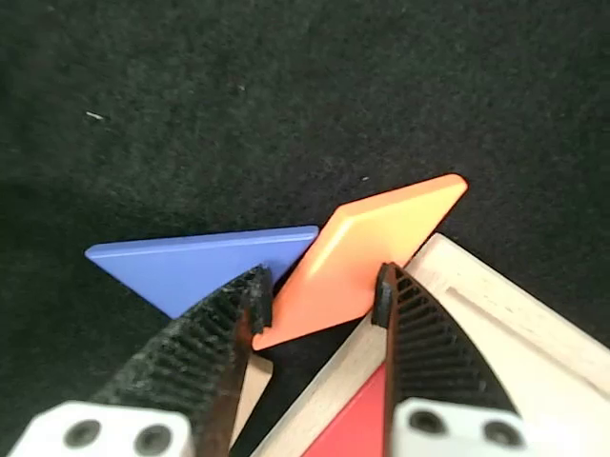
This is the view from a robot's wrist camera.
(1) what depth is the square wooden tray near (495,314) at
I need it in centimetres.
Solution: Around 12.9 cm
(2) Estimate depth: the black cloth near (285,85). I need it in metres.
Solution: Around 0.116 m
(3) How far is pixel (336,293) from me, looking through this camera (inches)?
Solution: Around 5.1 in
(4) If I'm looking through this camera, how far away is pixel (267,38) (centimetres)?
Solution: Around 11.3 cm
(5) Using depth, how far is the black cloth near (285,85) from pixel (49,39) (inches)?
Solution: Around 2.5 in
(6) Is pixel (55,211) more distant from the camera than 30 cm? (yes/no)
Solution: No
